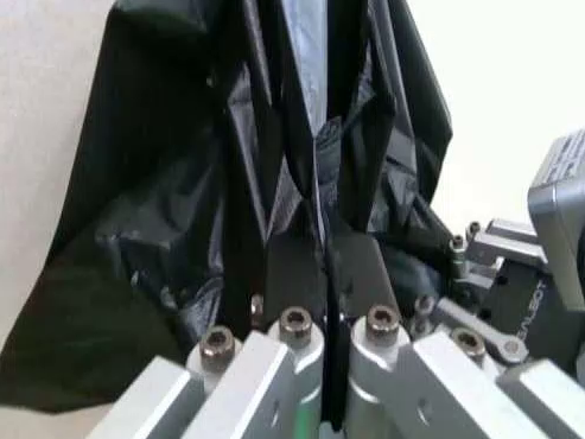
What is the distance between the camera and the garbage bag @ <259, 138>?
Around 14.4 centimeters.
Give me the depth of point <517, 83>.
Around 47.5 centimeters.
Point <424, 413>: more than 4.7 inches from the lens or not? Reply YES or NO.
NO.
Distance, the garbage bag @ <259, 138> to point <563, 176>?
Around 11.6 centimeters.
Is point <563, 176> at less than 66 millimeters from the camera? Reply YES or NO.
NO.
